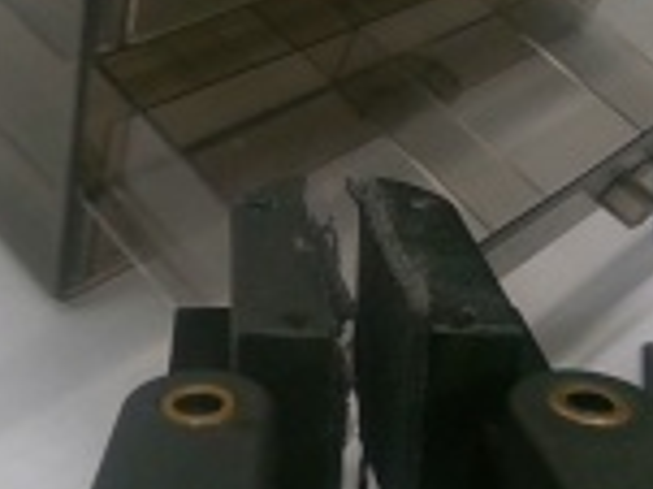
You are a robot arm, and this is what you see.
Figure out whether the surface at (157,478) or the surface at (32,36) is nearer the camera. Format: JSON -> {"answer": "surface at (157,478)"}
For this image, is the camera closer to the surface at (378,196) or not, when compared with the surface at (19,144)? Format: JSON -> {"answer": true}
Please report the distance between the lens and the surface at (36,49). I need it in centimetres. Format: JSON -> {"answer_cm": 17.4}
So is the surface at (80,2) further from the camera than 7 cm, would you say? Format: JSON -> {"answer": true}
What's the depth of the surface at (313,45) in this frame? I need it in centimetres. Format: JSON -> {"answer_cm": 22.1}
